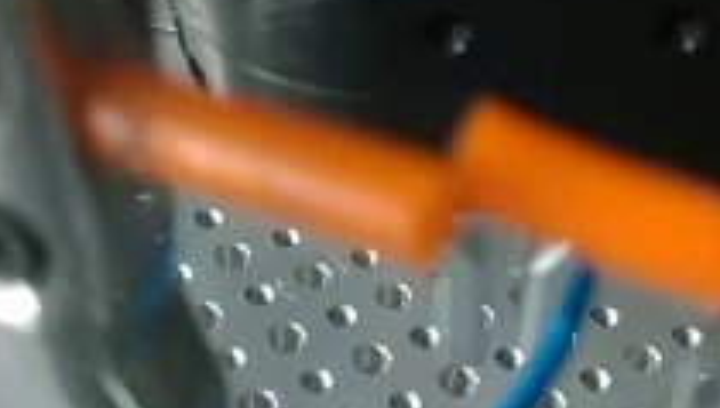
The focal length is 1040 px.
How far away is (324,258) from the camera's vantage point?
25.2 centimetres

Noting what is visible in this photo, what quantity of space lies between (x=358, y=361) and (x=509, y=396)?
0.115 feet

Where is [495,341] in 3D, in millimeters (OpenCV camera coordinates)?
(31, 31, 236)

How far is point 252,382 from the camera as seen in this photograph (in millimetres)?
224

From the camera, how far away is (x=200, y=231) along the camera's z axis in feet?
0.839

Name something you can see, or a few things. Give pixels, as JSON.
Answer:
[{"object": "orange bar", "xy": [269, 156]}]

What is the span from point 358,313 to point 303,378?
0.022 meters

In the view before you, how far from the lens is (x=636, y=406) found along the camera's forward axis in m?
0.226

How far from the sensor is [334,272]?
0.249 meters

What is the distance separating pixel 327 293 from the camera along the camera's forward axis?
244 millimetres

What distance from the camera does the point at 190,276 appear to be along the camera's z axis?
0.245m

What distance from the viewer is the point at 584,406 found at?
0.225 m

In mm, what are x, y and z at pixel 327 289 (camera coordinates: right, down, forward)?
(-8, 20, 245)
